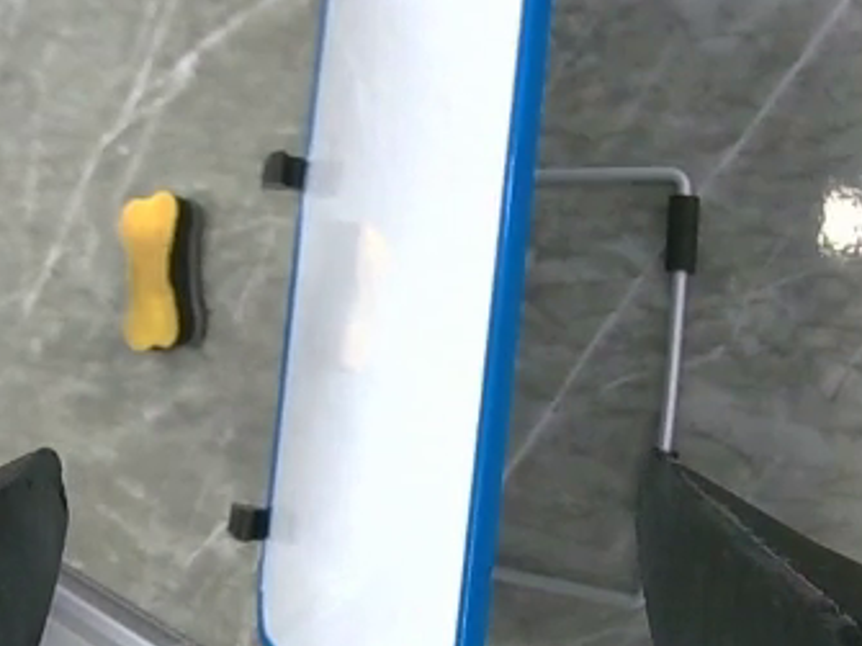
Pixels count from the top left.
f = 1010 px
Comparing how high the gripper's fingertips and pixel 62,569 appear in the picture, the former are higher.
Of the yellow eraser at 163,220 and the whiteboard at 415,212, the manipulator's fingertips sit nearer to the whiteboard.
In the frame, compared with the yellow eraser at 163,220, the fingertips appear lower.
